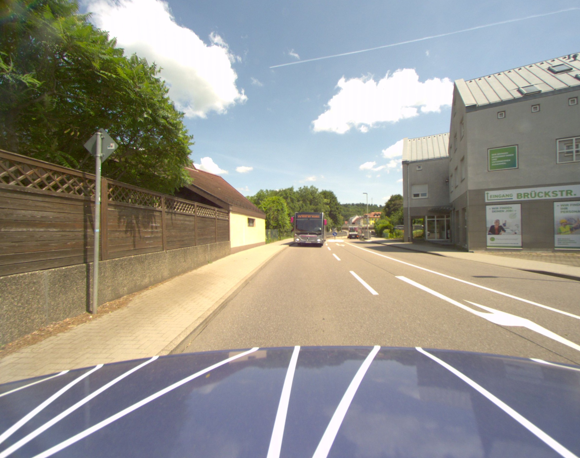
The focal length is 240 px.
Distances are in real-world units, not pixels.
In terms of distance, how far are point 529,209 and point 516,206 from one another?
571mm

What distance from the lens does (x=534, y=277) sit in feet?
24.7

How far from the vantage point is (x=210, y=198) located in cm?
1252

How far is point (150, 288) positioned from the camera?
5715 mm

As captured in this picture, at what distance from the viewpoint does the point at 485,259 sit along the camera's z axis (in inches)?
451

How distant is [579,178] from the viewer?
11.3 m

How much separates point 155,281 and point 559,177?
18426 millimetres

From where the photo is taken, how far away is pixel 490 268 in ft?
30.9

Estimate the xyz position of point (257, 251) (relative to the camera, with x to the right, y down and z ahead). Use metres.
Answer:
(-2.05, 1.44, 15.11)

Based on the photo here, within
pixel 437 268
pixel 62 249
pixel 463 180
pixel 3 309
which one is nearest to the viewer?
pixel 3 309

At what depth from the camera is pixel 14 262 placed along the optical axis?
123 inches

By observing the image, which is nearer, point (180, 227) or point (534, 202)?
point (180, 227)

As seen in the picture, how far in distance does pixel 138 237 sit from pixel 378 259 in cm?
1107

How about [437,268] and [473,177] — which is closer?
[437,268]

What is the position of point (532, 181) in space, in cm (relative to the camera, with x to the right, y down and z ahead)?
(1291, -252, 1211)

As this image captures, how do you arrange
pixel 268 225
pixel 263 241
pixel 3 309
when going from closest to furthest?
pixel 3 309, pixel 263 241, pixel 268 225

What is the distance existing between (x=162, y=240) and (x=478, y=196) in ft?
52.4

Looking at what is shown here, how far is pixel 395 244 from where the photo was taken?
2402cm

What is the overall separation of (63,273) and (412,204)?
2633 cm

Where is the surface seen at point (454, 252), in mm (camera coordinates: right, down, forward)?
(10773, 1508, 15124)

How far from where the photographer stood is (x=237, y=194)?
836 inches

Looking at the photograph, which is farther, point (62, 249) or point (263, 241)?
point (263, 241)

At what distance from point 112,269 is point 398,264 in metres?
10.4
